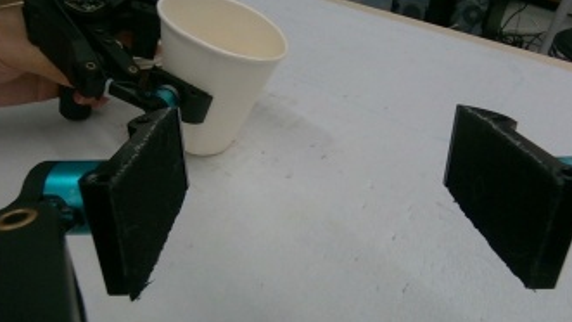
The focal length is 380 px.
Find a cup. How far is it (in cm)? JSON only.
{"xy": [218, 63], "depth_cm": 21.5}
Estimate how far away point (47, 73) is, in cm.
24.4
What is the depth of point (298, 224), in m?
0.227
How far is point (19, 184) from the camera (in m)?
0.253
